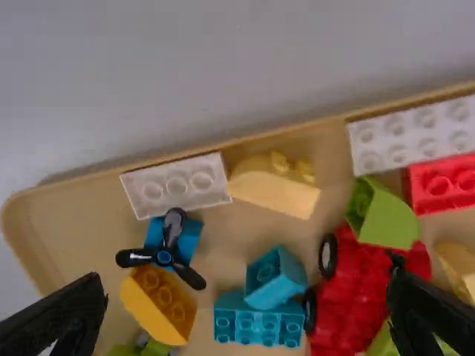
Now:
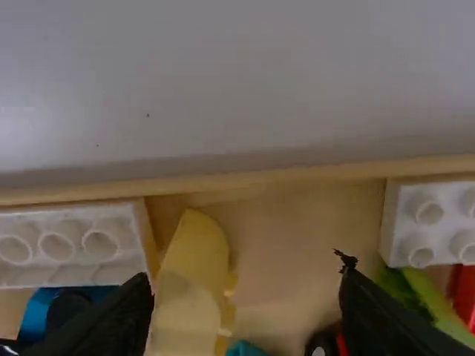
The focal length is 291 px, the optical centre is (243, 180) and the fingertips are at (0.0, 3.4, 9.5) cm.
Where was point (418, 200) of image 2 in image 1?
[360, 131]
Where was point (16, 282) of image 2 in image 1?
[155, 212]
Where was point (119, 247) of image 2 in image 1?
[212, 182]
